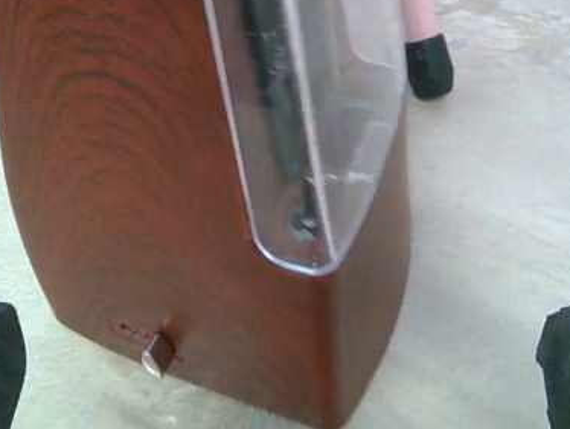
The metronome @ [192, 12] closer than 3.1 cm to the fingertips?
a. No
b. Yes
a. No

